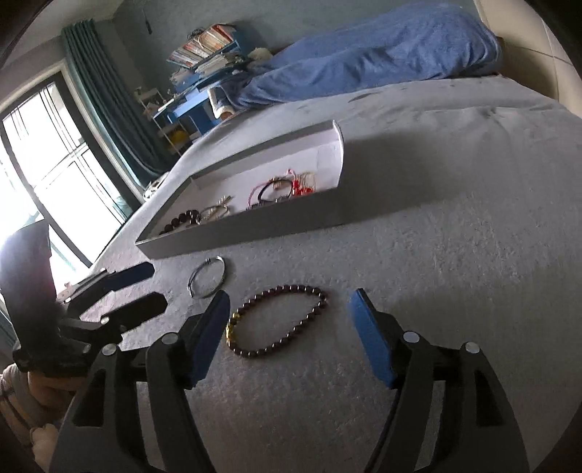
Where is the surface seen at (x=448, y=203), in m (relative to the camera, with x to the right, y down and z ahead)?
(0.132, -0.029, 0.149)

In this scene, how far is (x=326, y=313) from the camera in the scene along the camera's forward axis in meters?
0.132

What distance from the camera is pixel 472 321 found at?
8.5cm

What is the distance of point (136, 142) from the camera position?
156.3cm

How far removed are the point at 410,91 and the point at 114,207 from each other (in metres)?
2.364

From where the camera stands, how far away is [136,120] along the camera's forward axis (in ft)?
4.989

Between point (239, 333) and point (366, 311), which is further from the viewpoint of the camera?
point (239, 333)

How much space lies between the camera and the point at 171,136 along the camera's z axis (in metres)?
1.886

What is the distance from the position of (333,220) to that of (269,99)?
3.104 feet

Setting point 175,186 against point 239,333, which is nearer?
point 239,333

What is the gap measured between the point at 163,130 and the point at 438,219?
2.395m

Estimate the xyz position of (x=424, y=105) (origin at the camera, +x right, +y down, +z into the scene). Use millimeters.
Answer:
(276, -269, 331)

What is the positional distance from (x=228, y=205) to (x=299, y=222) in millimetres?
148

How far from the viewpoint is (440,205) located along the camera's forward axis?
15.2 centimetres

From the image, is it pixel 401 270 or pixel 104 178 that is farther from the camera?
pixel 104 178

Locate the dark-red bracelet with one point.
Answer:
(280, 320)

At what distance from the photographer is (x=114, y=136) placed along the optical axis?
53.66 inches

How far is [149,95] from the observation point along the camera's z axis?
5.214 feet
